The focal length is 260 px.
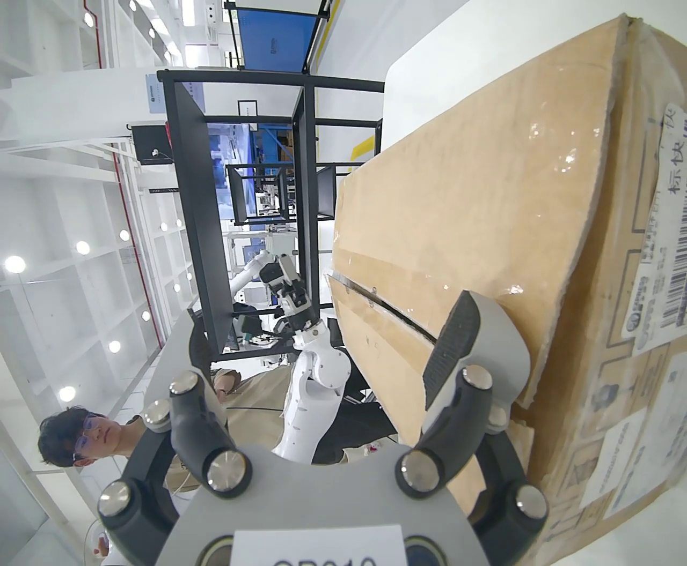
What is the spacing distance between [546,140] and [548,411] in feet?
0.317

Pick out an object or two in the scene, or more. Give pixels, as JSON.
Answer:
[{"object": "label", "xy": [662, 257]}]

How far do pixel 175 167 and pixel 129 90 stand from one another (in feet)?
11.689

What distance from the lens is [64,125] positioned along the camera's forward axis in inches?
109.54

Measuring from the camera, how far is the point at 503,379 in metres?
0.076

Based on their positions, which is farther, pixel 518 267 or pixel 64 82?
pixel 64 82

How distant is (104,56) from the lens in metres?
3.631

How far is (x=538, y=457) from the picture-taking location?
0.099m

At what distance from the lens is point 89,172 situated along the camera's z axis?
4097 mm

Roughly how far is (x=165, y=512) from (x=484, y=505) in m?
0.086

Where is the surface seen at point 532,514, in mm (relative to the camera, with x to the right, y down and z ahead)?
(50, 58, 61)

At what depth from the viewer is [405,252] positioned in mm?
171

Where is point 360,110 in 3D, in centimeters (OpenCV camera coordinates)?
(20.1, -143.3, 211.3)

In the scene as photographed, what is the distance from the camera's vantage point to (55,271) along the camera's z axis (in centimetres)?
349.5

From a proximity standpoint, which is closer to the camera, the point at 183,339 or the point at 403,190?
the point at 183,339

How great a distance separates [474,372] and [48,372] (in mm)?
5002

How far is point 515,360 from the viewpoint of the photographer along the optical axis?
0.252 ft

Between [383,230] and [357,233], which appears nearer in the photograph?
[383,230]
